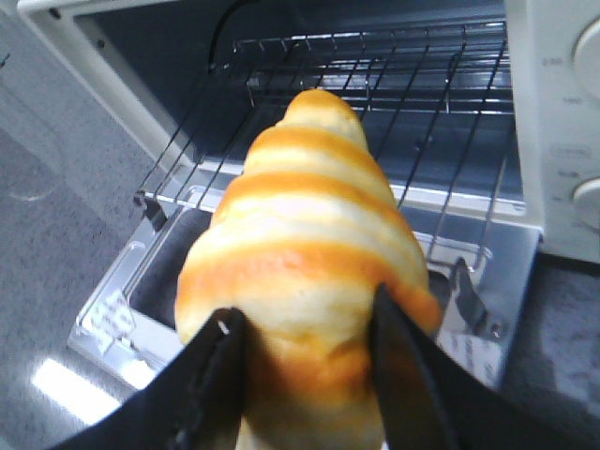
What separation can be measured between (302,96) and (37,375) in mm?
356

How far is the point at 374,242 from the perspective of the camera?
0.120 m

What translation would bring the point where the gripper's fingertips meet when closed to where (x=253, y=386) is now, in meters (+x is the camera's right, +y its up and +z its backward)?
(-0.013, -0.009, 0.006)

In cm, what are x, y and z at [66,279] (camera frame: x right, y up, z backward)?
(-22.1, -6.3, -44.6)

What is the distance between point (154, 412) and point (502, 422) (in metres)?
0.051

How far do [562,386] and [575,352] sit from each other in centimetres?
1.9

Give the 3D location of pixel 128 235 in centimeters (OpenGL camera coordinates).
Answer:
(-16.2, -2.1, -44.5)

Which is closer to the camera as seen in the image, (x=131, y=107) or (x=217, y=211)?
(x=217, y=211)

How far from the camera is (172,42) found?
13.73 inches

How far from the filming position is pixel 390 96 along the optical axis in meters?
0.371

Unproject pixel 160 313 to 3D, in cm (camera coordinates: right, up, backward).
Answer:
(-10.3, -7.5, -35.1)

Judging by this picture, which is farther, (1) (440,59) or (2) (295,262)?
(1) (440,59)

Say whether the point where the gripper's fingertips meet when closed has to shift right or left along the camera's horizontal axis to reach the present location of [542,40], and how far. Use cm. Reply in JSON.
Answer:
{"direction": "right", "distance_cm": 7.6}

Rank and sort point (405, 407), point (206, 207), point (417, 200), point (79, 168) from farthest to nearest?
point (79, 168) → point (206, 207) → point (417, 200) → point (405, 407)

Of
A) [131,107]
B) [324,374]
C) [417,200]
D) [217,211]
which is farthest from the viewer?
[131,107]

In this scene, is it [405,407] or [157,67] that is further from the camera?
[157,67]

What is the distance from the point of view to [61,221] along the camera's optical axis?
508 millimetres

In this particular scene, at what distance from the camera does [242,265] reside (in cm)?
11.3

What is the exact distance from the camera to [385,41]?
0.403m

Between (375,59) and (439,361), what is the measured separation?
1.175 ft

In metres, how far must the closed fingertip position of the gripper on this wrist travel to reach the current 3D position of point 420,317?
0.032

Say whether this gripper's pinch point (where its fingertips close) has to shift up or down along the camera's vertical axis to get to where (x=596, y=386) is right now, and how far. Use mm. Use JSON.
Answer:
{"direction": "down", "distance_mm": 51}

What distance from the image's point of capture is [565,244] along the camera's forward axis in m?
0.229

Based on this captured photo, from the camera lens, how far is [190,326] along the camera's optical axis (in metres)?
0.120

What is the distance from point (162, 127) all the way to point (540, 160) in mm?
270

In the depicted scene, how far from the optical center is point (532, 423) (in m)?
0.066

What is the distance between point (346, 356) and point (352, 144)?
0.065 m
